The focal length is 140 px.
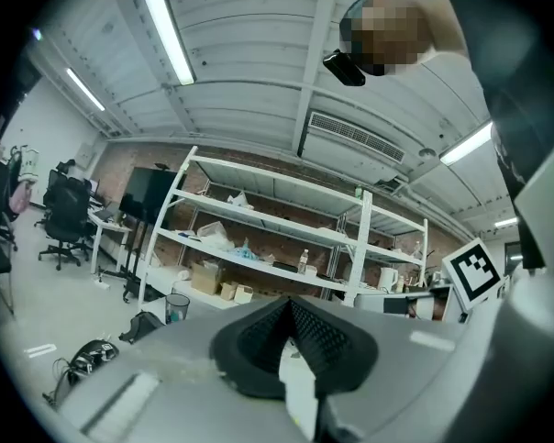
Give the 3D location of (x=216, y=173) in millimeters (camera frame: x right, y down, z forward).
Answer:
(-737, -585, 1582)

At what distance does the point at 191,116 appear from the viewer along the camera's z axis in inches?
71.86

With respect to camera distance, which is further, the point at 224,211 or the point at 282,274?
the point at 224,211

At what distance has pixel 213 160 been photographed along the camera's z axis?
1.285 m

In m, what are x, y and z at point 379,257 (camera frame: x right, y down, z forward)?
(1.344, 0.470, 1.524)

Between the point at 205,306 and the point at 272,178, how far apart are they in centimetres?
173.4

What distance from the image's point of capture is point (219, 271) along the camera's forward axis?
111.9 centimetres

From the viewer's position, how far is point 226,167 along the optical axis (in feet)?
4.487

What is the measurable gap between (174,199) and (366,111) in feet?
7.788

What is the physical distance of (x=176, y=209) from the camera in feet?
5.970

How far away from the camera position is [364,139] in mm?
1273

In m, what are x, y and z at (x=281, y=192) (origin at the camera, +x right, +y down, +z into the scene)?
(0.048, -0.346, 1.604)

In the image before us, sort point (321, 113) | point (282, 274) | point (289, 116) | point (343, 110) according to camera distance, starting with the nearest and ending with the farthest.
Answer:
1. point (282, 274)
2. point (343, 110)
3. point (321, 113)
4. point (289, 116)

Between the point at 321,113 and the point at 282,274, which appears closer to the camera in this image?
the point at 282,274

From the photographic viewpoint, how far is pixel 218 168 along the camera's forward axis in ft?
4.710

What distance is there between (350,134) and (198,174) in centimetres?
214.4

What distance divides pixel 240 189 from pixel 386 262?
2.363m

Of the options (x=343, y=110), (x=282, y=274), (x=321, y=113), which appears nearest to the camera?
(x=282, y=274)

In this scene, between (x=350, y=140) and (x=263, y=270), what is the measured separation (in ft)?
5.378

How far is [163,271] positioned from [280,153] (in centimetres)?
203.2

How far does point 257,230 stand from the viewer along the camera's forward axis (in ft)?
5.778

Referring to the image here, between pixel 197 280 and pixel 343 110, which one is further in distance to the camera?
pixel 343 110

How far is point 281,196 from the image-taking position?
1.734m
